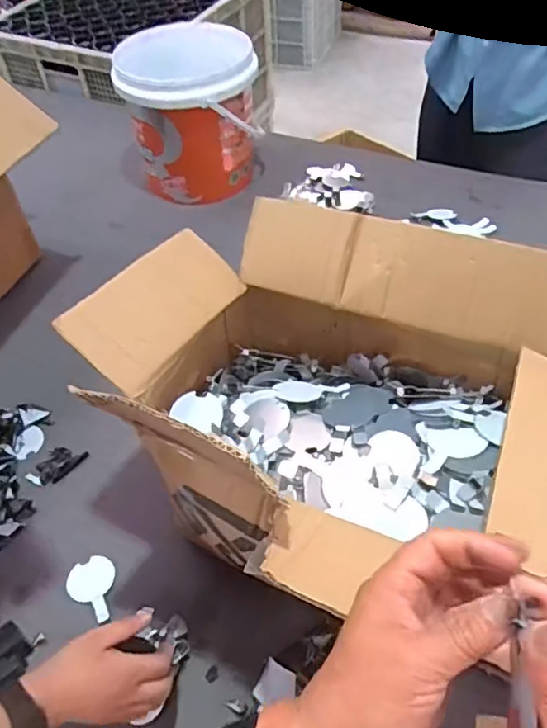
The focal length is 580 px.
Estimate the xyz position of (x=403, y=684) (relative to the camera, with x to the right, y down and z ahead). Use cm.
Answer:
(5.6, 13.9, 25.2)

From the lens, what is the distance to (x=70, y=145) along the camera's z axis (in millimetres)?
1331

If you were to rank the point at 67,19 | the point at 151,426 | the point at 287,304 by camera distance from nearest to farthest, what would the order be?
the point at 151,426 < the point at 287,304 < the point at 67,19

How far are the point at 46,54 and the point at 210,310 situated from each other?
1.347 metres

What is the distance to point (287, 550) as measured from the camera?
0.406 m

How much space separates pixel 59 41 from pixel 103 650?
1599 mm

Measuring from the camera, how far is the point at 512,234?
1102 millimetres

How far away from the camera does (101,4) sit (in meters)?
1.684

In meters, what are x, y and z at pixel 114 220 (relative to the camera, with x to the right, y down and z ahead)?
(-0.363, -0.327, 1.323)

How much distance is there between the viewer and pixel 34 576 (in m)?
0.710

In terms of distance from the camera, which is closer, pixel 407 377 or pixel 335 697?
pixel 335 697

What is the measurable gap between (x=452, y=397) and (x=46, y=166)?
42.91 inches

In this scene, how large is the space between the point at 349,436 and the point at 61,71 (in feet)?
4.767

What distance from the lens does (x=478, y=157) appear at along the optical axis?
1291 millimetres

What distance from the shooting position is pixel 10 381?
0.961 m

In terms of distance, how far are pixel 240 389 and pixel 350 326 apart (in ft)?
0.506

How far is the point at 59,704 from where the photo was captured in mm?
494

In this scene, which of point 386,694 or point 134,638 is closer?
point 386,694

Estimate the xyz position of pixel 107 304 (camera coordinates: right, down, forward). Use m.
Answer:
(-0.165, -0.059, 0.575)

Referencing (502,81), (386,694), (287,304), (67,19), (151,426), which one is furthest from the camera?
(67,19)

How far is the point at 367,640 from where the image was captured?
271 millimetres

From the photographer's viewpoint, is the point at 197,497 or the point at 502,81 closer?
the point at 197,497

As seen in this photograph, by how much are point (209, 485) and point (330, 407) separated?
18.5 centimetres
